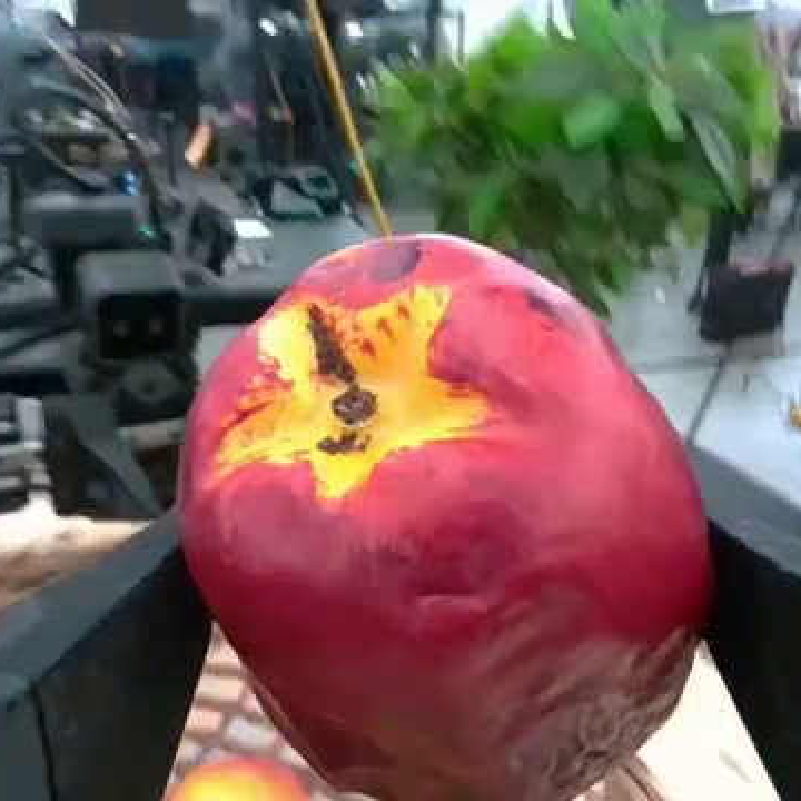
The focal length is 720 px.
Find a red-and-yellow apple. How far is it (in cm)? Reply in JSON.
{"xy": [443, 512], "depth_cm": 7.4}
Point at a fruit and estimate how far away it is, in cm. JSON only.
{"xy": [223, 601], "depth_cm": 8.3}
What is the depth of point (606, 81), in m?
0.369
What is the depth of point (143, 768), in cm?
7.9
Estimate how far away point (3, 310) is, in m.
0.902
